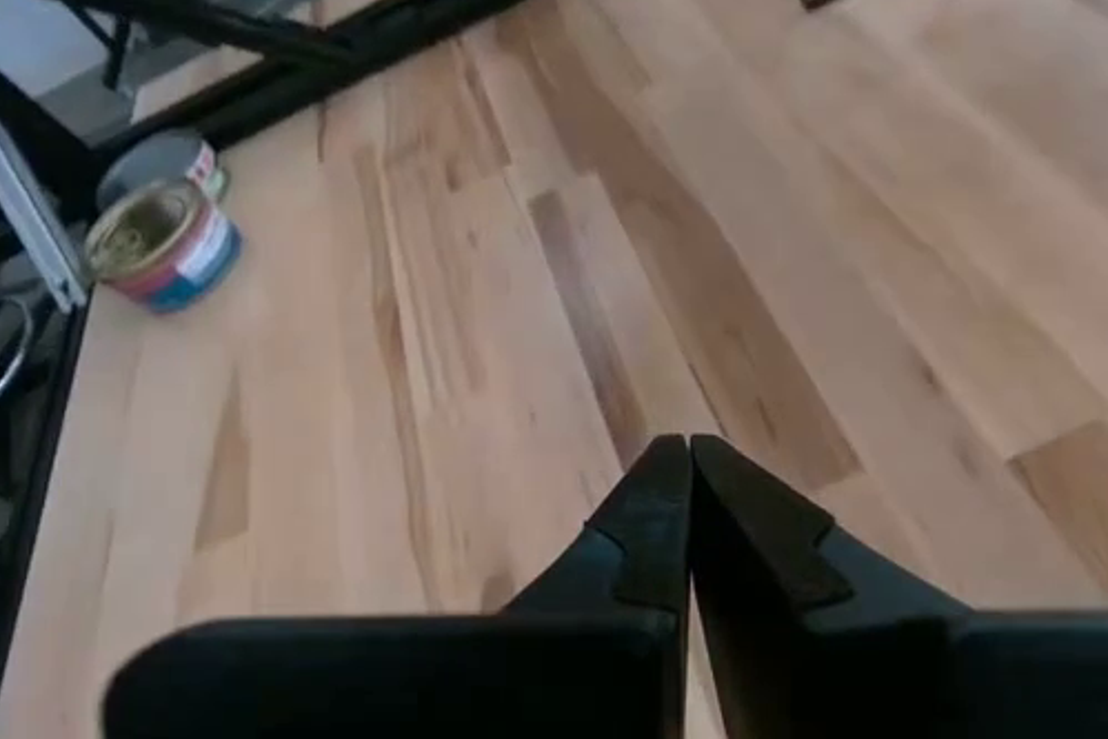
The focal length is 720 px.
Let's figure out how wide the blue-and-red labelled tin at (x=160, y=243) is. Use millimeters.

Just about 76 mm.

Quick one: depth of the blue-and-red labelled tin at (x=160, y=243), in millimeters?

Estimated at 451 mm.

